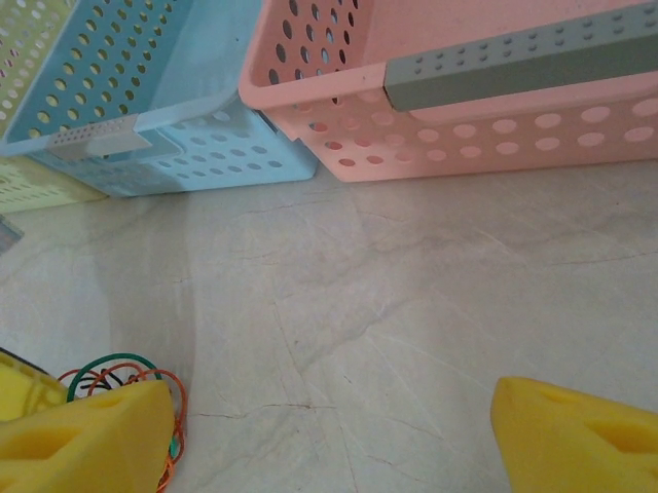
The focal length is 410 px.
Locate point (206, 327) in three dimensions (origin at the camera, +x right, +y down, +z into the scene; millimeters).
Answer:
(-69, 46, 236)

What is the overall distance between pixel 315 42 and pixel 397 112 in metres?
0.096

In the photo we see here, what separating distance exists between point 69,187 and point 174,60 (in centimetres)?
15.0

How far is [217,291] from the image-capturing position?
9.55 inches

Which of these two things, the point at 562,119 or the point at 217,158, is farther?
the point at 217,158

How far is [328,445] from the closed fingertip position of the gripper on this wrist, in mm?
99

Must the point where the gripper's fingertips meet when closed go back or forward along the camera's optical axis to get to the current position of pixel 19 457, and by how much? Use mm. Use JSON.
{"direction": "back", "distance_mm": 25}

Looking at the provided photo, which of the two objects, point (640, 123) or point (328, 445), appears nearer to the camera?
point (640, 123)

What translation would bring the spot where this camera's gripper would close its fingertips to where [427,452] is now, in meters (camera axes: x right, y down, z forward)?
(0.039, 0.046, 0.066)

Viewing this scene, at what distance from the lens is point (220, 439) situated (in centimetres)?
20.3

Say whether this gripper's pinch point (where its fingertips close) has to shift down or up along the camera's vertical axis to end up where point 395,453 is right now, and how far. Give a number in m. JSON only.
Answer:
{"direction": "down", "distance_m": 0.049}

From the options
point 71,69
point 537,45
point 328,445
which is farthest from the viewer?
point 71,69

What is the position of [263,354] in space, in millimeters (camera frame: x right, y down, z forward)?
(-32, 56, 211)

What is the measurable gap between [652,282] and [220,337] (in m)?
0.200

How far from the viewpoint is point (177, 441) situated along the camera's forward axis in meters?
0.213

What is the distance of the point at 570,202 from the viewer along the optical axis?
0.556 feet

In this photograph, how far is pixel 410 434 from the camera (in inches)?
6.44

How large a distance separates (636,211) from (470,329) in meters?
0.079

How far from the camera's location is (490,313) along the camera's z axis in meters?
0.167

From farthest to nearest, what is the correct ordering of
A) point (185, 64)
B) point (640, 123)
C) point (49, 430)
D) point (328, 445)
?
point (185, 64), point (328, 445), point (640, 123), point (49, 430)

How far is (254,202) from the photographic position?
257 millimetres

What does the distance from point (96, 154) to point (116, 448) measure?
19.7 cm

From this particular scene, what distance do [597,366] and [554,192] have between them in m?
0.073

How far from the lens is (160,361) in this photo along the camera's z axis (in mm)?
242

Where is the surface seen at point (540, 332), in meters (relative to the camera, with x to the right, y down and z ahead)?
(0.084, 0.033, 0.157)

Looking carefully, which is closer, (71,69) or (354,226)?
(354,226)

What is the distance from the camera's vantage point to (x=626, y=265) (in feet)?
0.498
